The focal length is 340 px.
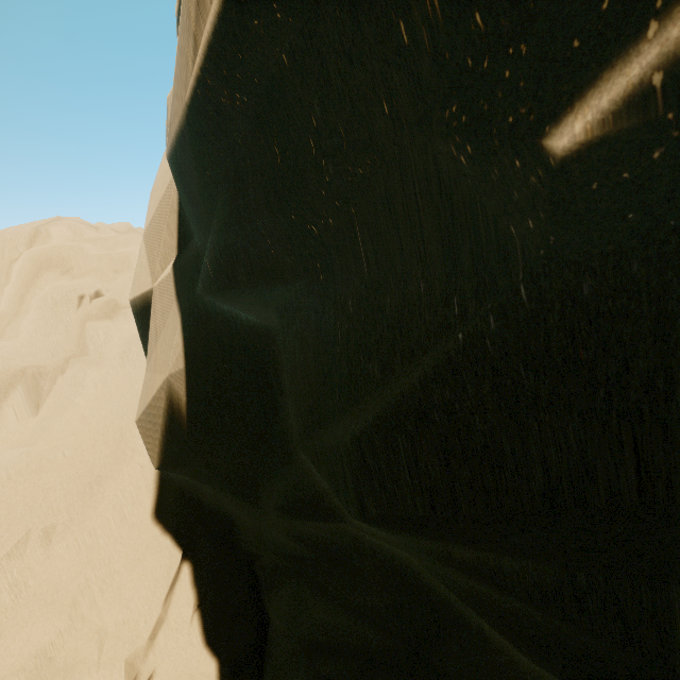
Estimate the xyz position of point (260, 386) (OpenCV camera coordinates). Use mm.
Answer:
(-716, 418, 3076)

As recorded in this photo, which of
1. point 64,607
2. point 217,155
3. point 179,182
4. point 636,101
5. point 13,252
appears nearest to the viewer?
point 636,101

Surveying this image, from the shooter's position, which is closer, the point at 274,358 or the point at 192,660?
the point at 274,358

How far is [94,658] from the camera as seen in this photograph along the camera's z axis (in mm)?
5055

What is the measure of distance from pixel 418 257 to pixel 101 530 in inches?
282

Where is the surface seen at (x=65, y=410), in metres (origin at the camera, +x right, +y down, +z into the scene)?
(-5.29, 1.36, 6.54)

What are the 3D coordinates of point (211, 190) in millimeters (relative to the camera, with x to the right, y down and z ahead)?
(-750, -874, 1991)

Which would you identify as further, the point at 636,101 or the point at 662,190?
the point at 662,190

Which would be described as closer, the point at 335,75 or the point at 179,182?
the point at 335,75

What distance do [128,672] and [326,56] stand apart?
315 inches

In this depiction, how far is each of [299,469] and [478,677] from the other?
7.46 ft

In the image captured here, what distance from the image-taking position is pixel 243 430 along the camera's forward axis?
3.34 meters

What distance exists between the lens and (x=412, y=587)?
3314 millimetres

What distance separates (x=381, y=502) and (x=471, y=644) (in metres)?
2.79

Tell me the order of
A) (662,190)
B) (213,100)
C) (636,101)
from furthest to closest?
(213,100)
(662,190)
(636,101)

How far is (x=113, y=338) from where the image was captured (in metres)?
7.41

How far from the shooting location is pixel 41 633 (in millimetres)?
4840

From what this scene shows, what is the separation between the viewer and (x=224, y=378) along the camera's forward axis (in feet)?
10.3

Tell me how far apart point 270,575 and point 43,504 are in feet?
13.0

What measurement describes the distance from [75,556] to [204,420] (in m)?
4.24

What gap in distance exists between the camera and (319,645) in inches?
181

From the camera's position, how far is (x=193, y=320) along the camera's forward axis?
9.72 feet

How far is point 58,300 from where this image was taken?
7.19m
